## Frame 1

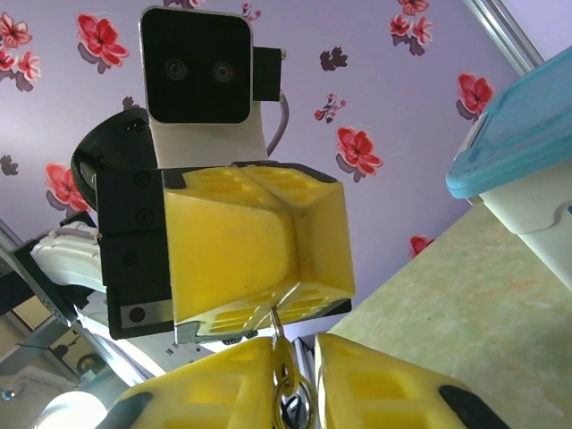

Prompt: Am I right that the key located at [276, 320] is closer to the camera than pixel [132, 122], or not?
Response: Yes.

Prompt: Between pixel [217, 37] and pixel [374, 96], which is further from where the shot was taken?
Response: Pixel [374, 96].

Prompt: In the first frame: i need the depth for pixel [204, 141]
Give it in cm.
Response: 14.7 cm.

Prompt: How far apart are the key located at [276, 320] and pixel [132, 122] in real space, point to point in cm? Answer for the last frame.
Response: 17.0 cm.

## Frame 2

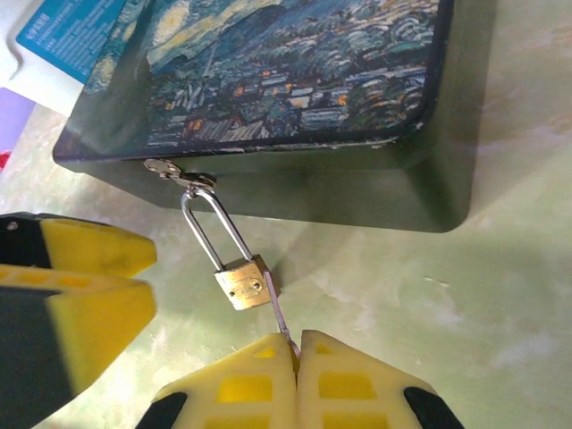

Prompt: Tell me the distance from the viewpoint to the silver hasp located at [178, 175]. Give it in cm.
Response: 16.6 cm.

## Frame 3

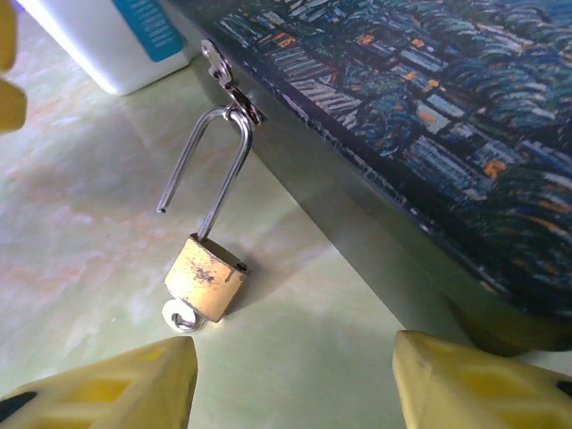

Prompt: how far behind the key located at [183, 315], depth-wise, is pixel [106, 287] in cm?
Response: 2.5 cm.

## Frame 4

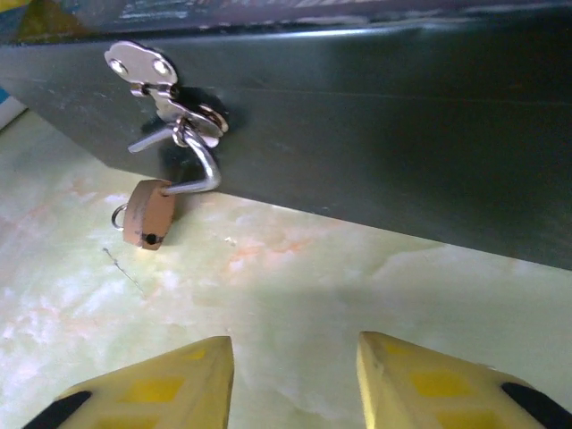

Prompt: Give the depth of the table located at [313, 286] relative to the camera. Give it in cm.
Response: 12.7 cm.

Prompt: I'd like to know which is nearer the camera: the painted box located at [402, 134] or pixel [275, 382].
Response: The painted box located at [402, 134].

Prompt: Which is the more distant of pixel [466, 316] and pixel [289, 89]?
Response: Pixel [466, 316].

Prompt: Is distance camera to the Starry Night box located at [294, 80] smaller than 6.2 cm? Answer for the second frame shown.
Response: No.

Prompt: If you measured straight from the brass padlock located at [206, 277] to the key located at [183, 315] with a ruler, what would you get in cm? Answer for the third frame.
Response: 2.8 cm.

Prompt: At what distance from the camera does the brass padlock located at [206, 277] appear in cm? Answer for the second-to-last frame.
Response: 14.1 cm.

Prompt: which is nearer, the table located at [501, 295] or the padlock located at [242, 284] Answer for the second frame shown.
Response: The table.

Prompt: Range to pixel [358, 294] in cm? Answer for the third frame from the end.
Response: 17.2 cm.

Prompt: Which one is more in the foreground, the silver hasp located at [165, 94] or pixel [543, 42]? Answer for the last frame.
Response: Pixel [543, 42].

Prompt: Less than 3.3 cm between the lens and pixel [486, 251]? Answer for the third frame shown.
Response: No.

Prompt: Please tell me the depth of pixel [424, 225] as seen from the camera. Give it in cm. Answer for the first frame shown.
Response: 74.6 cm.

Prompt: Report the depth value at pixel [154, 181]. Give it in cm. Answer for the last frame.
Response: 15.3 cm.

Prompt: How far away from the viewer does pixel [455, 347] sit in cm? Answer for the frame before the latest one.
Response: 7.9 cm.

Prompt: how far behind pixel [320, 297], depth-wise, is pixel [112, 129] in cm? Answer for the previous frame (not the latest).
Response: 11.7 cm.

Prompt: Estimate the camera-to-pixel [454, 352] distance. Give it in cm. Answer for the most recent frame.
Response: 10.3 cm.

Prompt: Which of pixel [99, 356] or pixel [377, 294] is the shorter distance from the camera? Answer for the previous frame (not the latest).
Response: Pixel [377, 294].

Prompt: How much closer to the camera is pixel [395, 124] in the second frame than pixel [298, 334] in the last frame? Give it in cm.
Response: 2.7 cm.

